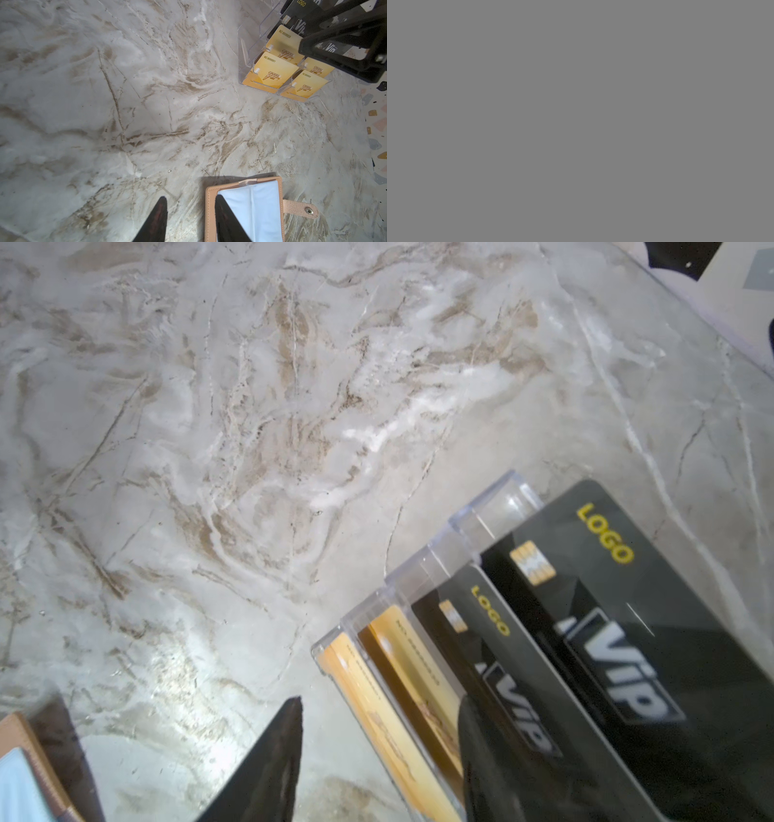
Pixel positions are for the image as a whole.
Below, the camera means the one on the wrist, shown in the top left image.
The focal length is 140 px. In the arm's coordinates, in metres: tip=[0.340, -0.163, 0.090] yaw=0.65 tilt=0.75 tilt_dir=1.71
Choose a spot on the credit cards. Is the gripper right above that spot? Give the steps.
Credit cards: at (272, 71)
Going straight down, the gripper lands at: (161, 183)
Error right in the picture ≈ 0.173 m
Error up in the picture ≈ 0.160 m
Picture right, in the arm's axes = (cos(yaw), sin(yaw)) = (cos(0.65), sin(0.65)) = (0.796, 0.605)
Picture up, in the arm's axes = (-sin(yaw), cos(yaw)) = (-0.605, 0.796)
Move = error right * picture right + error up * picture up = 0.173 * (0.796, 0.605) + 0.160 * (-0.605, 0.796) = (0.041, 0.232) m
Target = tip + move = (0.340, -0.163) + (0.041, 0.232) = (0.381, 0.069) m
Distance to move = sqrt(0.041^2 + 0.232^2) = 0.236 m
Lined up (within 0.02 m)? 0.236 >= 0.02, so no
